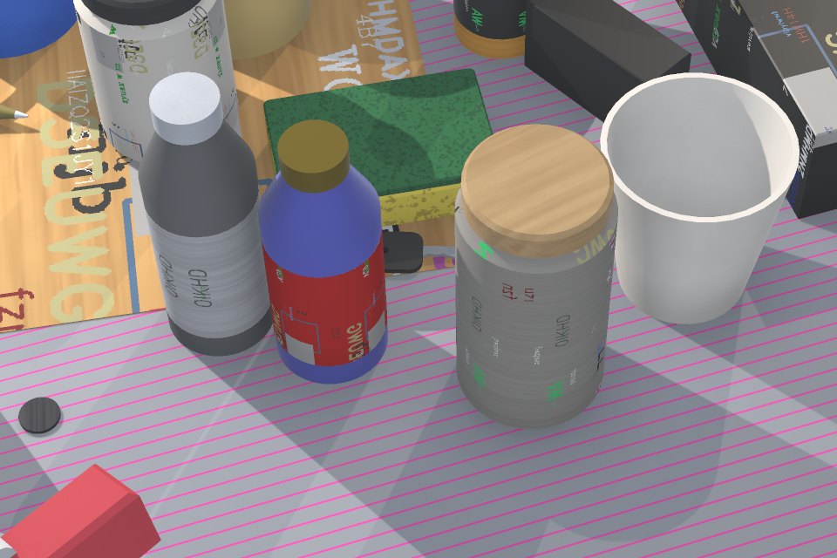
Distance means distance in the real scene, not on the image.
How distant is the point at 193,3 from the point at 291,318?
161mm

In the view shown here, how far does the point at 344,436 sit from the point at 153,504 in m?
0.093

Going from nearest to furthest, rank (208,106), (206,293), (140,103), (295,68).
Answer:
1. (208,106)
2. (206,293)
3. (140,103)
4. (295,68)

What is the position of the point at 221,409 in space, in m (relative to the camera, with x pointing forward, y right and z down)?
(0.910, -0.092, 0.061)

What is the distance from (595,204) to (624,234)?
0.102 meters

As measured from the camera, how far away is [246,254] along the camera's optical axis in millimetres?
877

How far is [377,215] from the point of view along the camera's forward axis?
0.851 metres

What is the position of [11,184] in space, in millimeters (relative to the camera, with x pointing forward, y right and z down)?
(995, -208, -48)

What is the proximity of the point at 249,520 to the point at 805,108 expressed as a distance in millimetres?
327

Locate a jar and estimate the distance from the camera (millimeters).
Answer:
(534, 275), 799 millimeters

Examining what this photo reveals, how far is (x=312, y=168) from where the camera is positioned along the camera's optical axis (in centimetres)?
81.4

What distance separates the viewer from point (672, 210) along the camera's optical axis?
960mm

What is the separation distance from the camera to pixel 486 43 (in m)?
1.033

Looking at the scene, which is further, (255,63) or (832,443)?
(255,63)

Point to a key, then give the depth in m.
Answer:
(409, 252), 0.959 m

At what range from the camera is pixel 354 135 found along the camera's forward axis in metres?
0.969

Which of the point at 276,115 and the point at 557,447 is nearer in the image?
the point at 557,447

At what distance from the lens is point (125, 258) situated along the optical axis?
0.964 metres

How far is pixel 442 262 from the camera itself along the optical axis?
0.958 m
